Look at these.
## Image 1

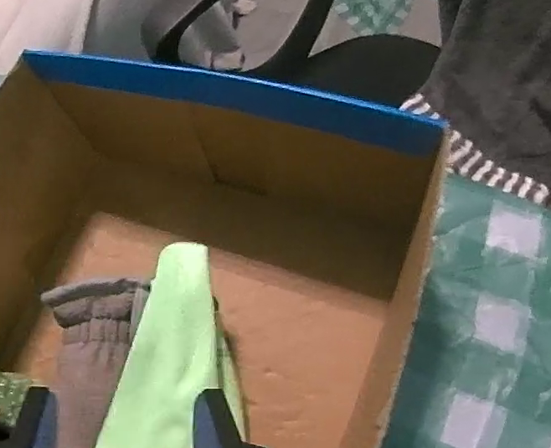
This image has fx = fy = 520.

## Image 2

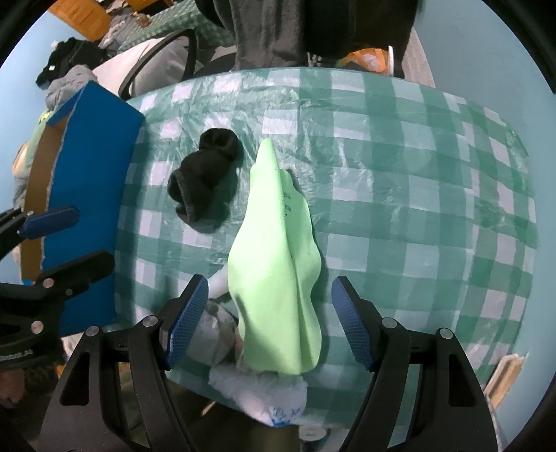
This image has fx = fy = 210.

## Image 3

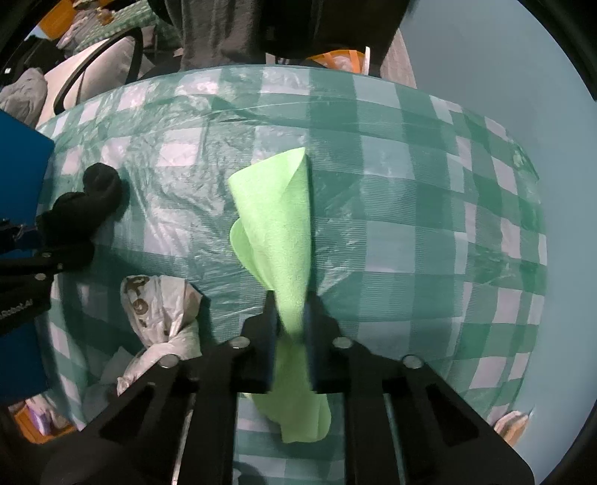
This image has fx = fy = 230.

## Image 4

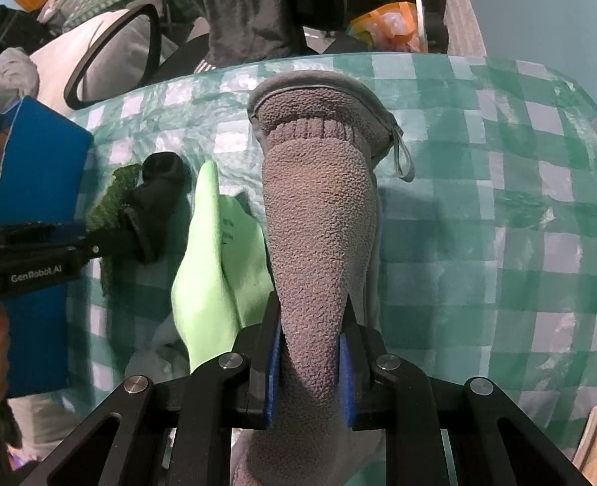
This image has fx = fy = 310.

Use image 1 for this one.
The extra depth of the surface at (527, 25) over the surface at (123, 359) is 10.2 inches.
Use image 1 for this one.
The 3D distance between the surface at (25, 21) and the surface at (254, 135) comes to 30.2 inches.
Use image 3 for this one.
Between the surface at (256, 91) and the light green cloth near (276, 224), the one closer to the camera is the light green cloth near (276, 224).
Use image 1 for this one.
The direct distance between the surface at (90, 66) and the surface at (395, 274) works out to 8.0 inches.
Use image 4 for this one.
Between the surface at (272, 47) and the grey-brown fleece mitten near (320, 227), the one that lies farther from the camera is the surface at (272, 47).
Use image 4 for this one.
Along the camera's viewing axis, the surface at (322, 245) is 4.2 inches out.
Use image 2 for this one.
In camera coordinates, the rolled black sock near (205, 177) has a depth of 7.0 inches.
